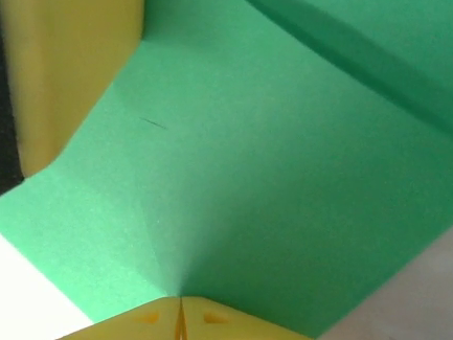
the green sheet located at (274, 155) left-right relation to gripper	Right
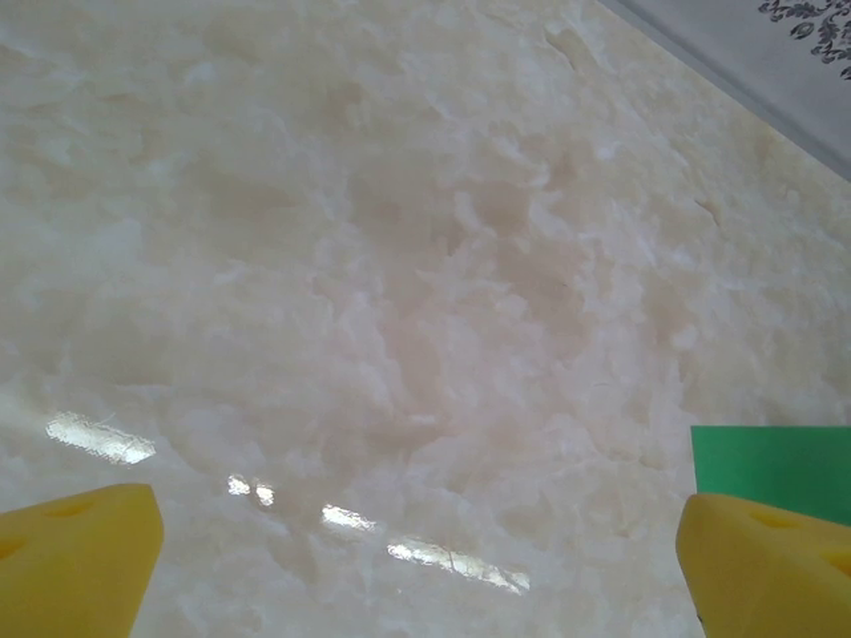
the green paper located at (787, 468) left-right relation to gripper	Right
